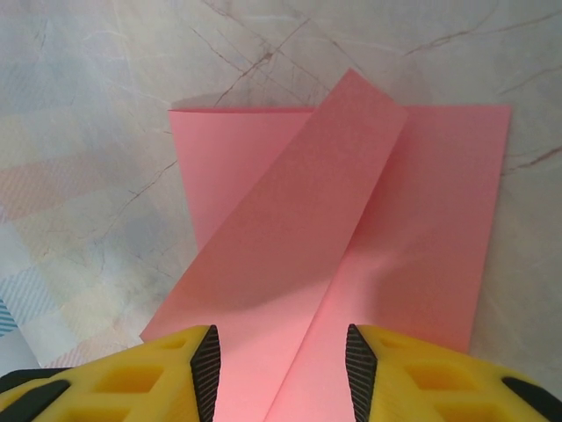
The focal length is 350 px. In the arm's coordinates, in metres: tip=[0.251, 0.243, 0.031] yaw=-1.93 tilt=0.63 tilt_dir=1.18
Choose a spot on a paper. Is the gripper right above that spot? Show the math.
Paper: pixel (352, 229)
Going straight down, the gripper lands at: (315, 307)
Error right in the picture ≈ 0.009 m
Error up in the picture ≈ 0.028 m
Picture right, in the arm's axes = (cos(yaw), sin(yaw)) = (cos(-1.93), sin(-1.93)) = (-0.352, -0.936)
Picture up, in the arm's axes = (-sin(yaw), cos(yaw)) = (0.936, -0.352)
Move = error right * picture right + error up * picture up = 0.009 * (-0.352, -0.936) + 0.028 * (0.936, -0.352) = (0.023, -0.018) m
New position = tip + move = (0.251, 0.243) + (0.023, -0.018) = (0.274, 0.225) m
Length of the move = sqrt(0.023^2 + (-0.018)^2) = 0.029 m
Lined up (within 0.02 m)? 0.029 >= 0.02, so no
